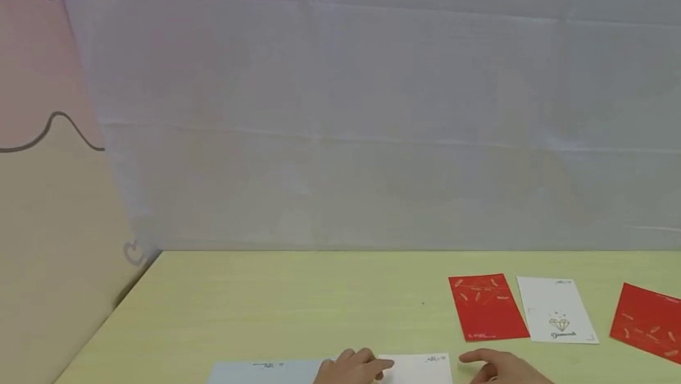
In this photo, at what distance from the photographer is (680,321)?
470mm

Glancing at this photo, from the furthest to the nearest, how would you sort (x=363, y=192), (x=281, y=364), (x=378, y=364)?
(x=363, y=192) → (x=281, y=364) → (x=378, y=364)

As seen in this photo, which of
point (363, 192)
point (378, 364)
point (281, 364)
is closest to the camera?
point (378, 364)

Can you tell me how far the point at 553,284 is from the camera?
1.863 ft

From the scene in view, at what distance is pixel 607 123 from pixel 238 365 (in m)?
0.665

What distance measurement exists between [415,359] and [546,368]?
16.8 centimetres

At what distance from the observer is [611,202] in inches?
23.84

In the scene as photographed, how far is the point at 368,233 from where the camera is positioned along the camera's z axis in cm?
65.6

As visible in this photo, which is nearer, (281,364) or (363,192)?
(281,364)

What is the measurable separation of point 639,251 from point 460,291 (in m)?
0.354

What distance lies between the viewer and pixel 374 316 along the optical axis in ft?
1.835

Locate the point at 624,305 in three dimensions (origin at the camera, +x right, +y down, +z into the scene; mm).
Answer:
(424, 187, 508)

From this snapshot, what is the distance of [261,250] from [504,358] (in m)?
0.445

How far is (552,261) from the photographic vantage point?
61.4 centimetres

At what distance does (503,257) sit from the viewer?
633 millimetres

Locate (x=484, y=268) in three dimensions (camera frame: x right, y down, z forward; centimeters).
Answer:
(23.9, 14.1, 61.6)

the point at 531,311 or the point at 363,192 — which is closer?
the point at 531,311

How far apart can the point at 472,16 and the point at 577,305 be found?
0.477m

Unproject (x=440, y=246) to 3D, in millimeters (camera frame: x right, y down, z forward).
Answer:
(171, 104, 653)

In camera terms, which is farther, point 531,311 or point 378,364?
point 531,311

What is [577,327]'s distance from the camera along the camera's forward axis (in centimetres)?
48.7

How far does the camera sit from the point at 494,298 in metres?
0.559

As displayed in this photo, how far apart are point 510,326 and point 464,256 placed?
170 mm
